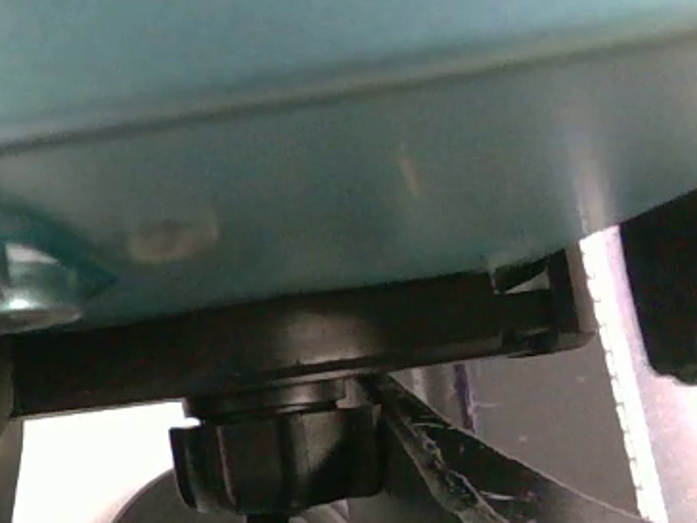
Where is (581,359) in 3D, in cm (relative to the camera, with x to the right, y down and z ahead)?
(9.2, 4.0, 35.6)

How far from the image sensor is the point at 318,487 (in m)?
0.112

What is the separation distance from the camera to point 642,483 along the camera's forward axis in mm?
336

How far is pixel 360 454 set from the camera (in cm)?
11.6

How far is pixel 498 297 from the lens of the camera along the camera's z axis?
93 millimetres

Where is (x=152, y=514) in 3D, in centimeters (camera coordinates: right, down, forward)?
(-7.3, 9.5, 29.8)

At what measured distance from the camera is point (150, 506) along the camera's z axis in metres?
0.299

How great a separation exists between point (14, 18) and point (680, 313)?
8.7 centimetres

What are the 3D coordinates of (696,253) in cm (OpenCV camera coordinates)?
(3.6, -0.1, 9.6)

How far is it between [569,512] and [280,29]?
0.063 meters

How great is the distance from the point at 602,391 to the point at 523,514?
0.284 m

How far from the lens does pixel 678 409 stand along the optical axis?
1.164ft

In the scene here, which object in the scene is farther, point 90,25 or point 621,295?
point 621,295

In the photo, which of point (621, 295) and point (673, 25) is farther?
point (621, 295)

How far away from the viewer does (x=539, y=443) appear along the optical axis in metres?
0.336

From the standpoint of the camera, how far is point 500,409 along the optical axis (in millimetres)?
340

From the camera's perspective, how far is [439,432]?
0.346ft

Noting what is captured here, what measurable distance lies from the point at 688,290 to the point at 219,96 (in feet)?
0.255

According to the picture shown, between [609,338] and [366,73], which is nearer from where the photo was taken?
[366,73]

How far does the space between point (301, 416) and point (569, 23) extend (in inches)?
3.27
